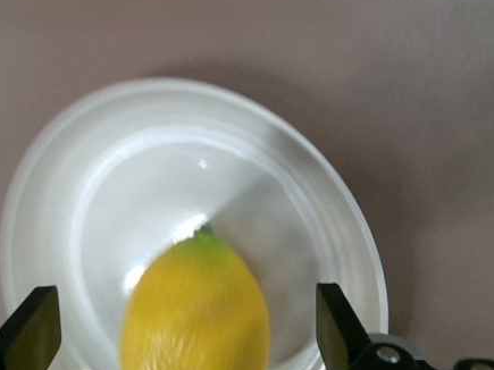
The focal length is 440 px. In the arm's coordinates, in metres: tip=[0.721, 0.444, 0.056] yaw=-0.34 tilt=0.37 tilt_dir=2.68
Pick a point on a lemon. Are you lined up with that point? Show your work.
Lemon: pixel (194, 339)
Going straight down, the gripper lands at: (198, 281)
Error right in the picture ≈ 0.002 m
Error up in the picture ≈ -0.018 m
Picture right, in the arm's axes = (cos(yaw), sin(yaw)) = (cos(-0.34), sin(-0.34)) = (0.943, -0.333)
Picture up, in the arm's axes = (-sin(yaw), cos(yaw)) = (0.333, 0.943)
Move = error right · picture right + error up · picture up = 0.002 · (0.943, -0.333) + (-0.018) · (0.333, 0.943) = (-0.004, -0.018) m
Target = tip + move = (0.721, 0.444) + (-0.004, -0.018) = (0.717, 0.426) m
Distance to move = √((-0.004)² + (-0.018)²) = 0.018 m
Lined up (within 0.02 m)? 0.018 < 0.02, so yes
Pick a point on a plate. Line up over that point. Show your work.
Plate: pixel (151, 158)
Going straight down, the gripper lands at: (198, 281)
Error right in the picture ≈ -0.037 m
Error up in the picture ≈ 0.043 m
Picture right, in the arm's axes = (cos(yaw), sin(yaw)) = (cos(-0.34), sin(-0.34)) = (0.943, -0.333)
Picture up, in the arm's axes = (-sin(yaw), cos(yaw)) = (0.333, 0.943)
Move = error right · picture right + error up · picture up = -0.037 · (0.943, -0.333) + 0.043 · (0.333, 0.943) = (-0.021, 0.053) m
Target = tip + move = (0.721, 0.444) + (-0.021, 0.053) = (0.700, 0.497) m
Distance to move = √((-0.021)² + 0.053²) = 0.057 m
Already lined up (within 0.02 m)? 0.057 ≥ 0.02, so no
